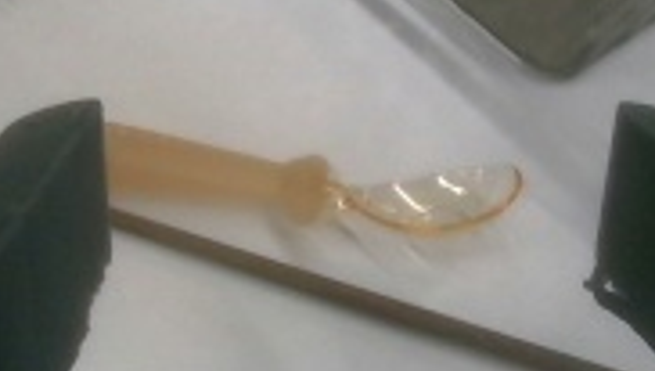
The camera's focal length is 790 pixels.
<question>Tell me if the translucent orange plastic spoon located at (314, 189) is nearer to the camera than 300 mm.</question>
<answer>Yes</answer>
<question>Tell me how far it is between the translucent orange plastic spoon located at (314, 189) and the spot at (203, 102).</question>
<answer>50 mm</answer>
<question>How distant is the spot at (163, 81) from the spot at (48, 253)?</question>
<answer>166 mm</answer>
<question>How far from the camera would you say the spot at (203, 102) is?</question>
<answer>233 mm</answer>
<question>Give me the range from the camera to the spot at (163, 81).</question>
<answer>237 mm</answer>
<question>Is the spot at (458, 361) nearer than 400 mm to the camera or not?</question>
<answer>Yes</answer>
